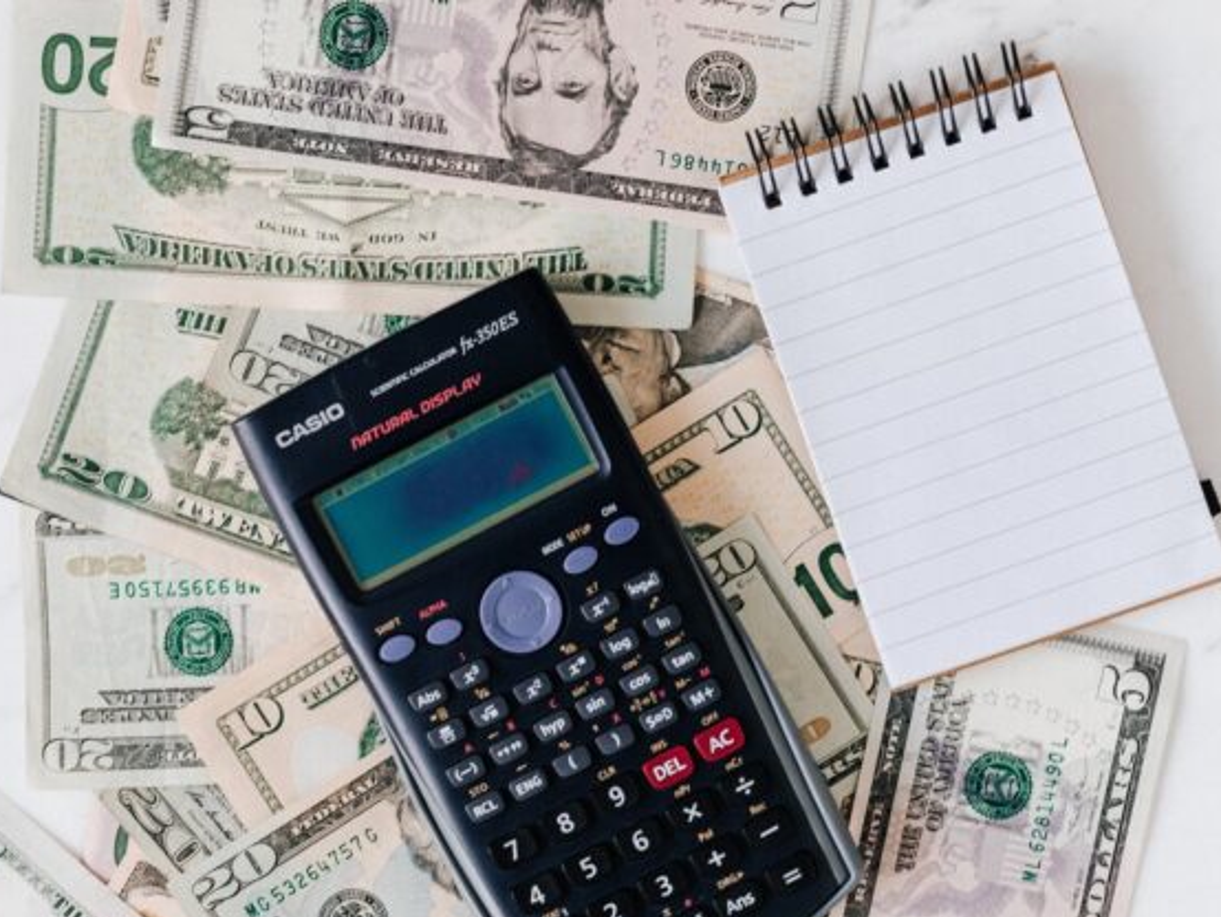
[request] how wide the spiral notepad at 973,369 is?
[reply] 81 mm
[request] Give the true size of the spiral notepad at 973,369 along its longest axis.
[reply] 130 mm
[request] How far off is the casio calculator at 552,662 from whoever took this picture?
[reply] 558 mm
